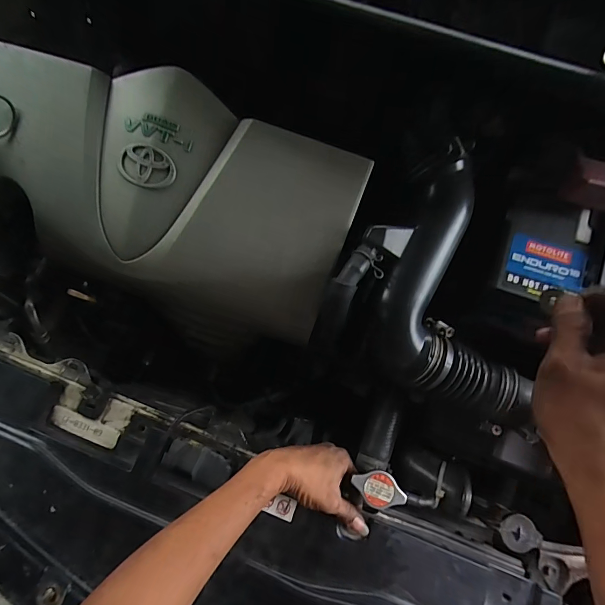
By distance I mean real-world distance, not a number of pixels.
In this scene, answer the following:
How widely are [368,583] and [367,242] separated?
1.289 ft

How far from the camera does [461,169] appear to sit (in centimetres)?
40.9

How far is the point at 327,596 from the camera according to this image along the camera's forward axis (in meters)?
0.42

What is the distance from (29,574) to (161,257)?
15.49 inches

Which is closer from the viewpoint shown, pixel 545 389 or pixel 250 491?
pixel 545 389

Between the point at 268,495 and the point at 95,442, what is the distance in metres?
0.26

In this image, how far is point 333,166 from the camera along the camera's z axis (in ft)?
1.29

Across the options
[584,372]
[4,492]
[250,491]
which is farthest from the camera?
[4,492]

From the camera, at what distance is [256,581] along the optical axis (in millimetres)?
423

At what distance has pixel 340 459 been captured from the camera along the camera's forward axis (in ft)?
1.50

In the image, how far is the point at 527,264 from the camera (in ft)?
1.37

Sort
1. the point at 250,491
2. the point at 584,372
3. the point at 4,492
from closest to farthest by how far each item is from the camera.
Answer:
the point at 584,372 < the point at 250,491 < the point at 4,492

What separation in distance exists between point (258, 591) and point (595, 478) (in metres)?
0.37

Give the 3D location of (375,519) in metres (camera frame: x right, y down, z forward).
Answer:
(0.090, 0.269, 0.456)

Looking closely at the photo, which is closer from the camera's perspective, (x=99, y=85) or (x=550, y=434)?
(x=550, y=434)

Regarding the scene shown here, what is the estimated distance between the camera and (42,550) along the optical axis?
1.332 feet

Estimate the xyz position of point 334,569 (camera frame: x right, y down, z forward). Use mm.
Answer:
(38, 317, 435)

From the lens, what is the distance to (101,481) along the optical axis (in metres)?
0.44

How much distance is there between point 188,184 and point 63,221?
176 millimetres

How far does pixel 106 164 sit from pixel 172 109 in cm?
9.9

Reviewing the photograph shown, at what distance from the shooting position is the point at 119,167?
407mm

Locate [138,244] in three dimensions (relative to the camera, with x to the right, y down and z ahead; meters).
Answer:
(-0.193, -0.069, 0.419)
